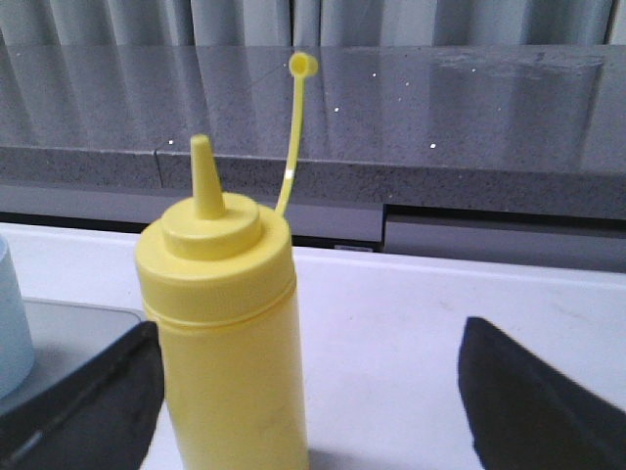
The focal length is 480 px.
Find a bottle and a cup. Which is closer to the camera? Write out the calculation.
Bottle: at (216, 269), depth ~ 16.8 cm
Cup: at (16, 343), depth ~ 28.0 cm
Compare the depths: 16.8 < 28.0
Answer: bottle
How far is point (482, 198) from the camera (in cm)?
41.7
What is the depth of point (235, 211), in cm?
18.6
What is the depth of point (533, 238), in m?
0.439
